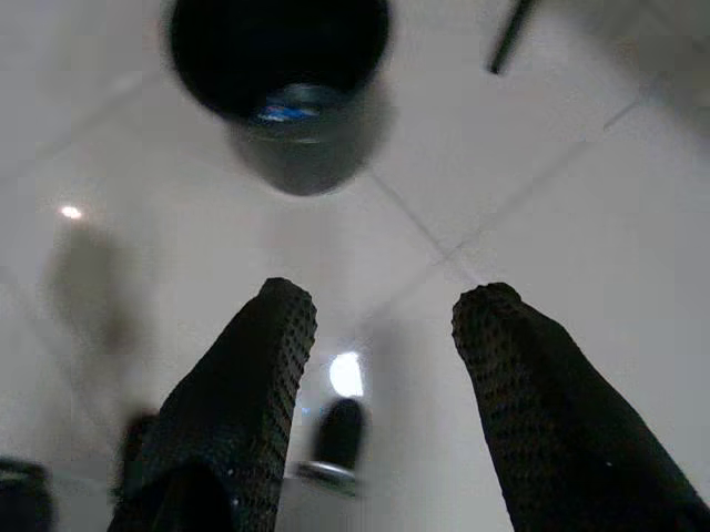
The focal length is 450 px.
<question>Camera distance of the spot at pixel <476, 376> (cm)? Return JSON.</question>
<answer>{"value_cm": 9.0}</answer>
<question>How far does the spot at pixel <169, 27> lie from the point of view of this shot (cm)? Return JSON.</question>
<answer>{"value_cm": 49.3}</answer>
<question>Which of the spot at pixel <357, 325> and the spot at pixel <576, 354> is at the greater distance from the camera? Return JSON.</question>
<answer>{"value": "spot at pixel <357, 325>"}</answer>
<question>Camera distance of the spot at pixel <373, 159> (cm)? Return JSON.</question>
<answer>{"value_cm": 70.5}</answer>
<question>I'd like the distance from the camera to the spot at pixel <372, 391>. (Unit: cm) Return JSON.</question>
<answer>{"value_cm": 64.3}</answer>
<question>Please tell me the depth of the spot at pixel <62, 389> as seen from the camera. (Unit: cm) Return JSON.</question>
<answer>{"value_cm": 64.9}</answer>
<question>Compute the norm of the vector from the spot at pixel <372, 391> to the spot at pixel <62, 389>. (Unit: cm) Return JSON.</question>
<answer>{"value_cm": 44.3}</answer>
